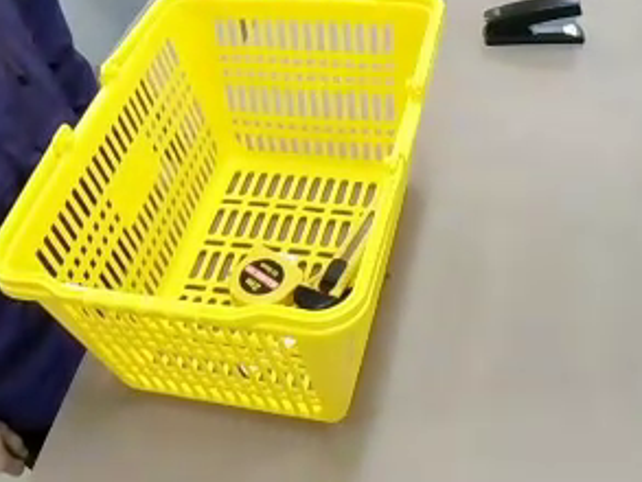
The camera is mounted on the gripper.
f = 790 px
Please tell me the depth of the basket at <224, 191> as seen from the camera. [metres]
0.779 metres
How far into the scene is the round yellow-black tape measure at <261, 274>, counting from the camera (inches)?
26.6 inches
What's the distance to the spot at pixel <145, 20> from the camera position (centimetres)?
66.5 centimetres
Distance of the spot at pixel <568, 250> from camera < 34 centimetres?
no
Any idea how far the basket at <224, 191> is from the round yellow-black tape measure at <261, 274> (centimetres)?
13.8 centimetres
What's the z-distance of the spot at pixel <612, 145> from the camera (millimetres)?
776 millimetres
